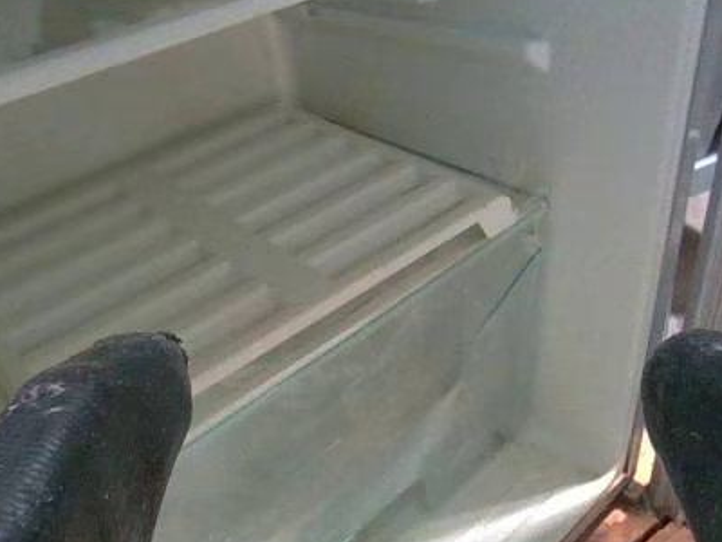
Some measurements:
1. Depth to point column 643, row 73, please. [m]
around 0.411 m
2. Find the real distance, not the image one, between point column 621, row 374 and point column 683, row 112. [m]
around 0.199 m
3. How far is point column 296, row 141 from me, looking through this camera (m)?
around 0.556 m
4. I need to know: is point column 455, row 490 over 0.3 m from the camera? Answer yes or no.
yes
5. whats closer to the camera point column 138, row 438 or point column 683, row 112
point column 138, row 438
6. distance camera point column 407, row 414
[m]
around 0.483 m
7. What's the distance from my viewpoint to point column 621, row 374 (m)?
around 0.522 m
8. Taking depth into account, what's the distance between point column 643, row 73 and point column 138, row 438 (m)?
around 0.398 m
